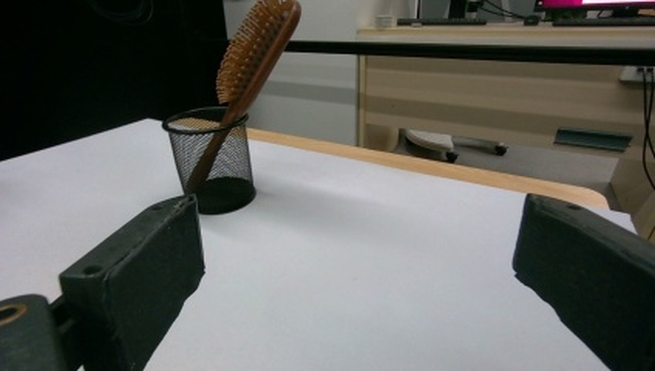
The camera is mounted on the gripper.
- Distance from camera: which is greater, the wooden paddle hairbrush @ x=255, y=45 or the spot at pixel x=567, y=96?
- the spot at pixel x=567, y=96
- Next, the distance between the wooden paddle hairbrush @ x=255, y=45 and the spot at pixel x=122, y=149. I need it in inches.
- 14.5 inches
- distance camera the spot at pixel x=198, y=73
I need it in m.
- 1.544 metres
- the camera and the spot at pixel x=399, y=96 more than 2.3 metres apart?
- no
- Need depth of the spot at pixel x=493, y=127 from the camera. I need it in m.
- 1.345 metres
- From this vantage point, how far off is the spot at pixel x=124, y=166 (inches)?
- 19.5 inches
